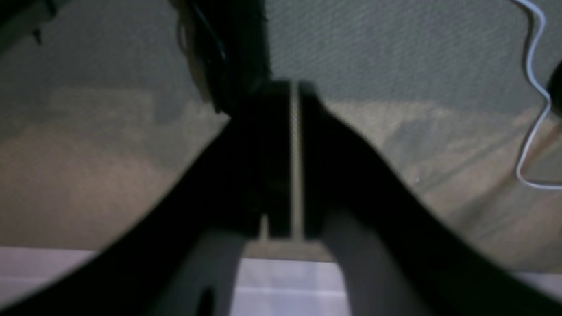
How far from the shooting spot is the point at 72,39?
0.630 meters

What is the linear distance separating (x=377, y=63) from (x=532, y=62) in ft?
0.869

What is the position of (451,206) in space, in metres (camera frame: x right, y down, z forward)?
(0.403, 0.114, 0.881)

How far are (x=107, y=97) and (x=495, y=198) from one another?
34.05 inches

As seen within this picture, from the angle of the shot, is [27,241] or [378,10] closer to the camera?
[378,10]

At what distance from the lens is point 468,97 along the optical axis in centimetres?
67.9

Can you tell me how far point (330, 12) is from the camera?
0.579 metres

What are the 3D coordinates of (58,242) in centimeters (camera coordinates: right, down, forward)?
(-60.8, 23.1, 106.0)

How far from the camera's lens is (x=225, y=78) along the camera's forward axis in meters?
0.635

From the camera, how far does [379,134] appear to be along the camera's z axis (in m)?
0.741

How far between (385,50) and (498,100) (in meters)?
0.249

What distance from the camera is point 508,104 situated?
0.686 m

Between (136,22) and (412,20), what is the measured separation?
447 millimetres

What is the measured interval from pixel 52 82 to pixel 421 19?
65.9 cm

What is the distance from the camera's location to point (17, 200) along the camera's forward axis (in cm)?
94.3

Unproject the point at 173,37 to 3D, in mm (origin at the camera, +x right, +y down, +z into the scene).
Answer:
(-177, -201, 619)

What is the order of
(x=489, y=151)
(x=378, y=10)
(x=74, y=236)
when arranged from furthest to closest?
(x=74, y=236), (x=489, y=151), (x=378, y=10)

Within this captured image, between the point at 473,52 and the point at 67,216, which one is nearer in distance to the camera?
the point at 473,52

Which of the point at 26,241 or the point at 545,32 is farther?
the point at 26,241

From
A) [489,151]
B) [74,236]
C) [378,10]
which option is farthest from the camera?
[74,236]

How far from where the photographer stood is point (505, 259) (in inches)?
40.29

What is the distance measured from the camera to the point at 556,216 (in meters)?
0.905

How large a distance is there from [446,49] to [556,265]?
814 millimetres
